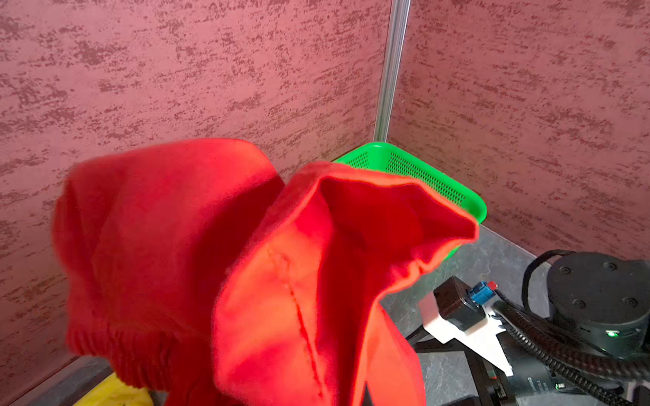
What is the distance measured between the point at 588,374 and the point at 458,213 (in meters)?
0.216

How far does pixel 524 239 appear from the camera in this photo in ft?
2.305

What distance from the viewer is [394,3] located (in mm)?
642

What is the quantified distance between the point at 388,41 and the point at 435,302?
678mm

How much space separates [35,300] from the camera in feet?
1.358

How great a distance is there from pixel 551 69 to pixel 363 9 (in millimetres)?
405

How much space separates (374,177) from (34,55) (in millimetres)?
415

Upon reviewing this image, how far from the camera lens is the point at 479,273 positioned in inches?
24.07

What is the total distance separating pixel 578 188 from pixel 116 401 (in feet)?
3.099

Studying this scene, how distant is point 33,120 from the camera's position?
1.032 feet

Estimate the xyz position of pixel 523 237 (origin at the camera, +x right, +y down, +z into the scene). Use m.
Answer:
(0.542, 0.088, 0.703)

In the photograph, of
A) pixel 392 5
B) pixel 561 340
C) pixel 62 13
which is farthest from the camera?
pixel 392 5

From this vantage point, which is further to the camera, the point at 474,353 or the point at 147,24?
the point at 147,24

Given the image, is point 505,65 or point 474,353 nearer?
point 474,353

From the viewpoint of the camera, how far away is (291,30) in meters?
0.486

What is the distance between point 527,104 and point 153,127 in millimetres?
727

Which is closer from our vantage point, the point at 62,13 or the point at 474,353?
the point at 474,353

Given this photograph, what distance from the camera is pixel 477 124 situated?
25.97 inches

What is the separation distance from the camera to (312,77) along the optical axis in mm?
577

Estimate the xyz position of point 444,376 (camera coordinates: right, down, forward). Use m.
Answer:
(0.215, 0.293, 0.470)

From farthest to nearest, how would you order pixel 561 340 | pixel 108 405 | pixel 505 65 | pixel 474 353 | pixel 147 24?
pixel 505 65
pixel 108 405
pixel 147 24
pixel 474 353
pixel 561 340

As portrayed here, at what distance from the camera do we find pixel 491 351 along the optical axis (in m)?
0.233

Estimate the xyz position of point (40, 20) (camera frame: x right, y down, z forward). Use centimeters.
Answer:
(-29.4, -17.7, 28.1)
